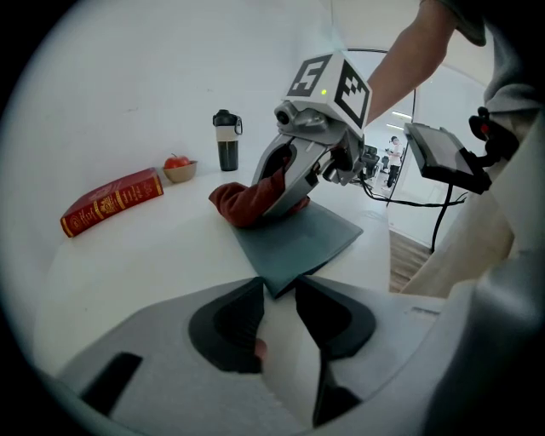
[request] Checking: how far is the bunched dark red knitted cloth at <242, 202> from my camera right now, in cm? Roughly is fine. Spell it out.
[reply] fourteen centimetres
[request] Is the dark grey-blue notebook at <298, 238> nearer to the point the photo was taken from than the red fruit at <176, 162>?
[reply] yep
[request] Would the spot at pixel <356, 207> be more than 10 centimetres from the camera in this shot?
[reply] yep
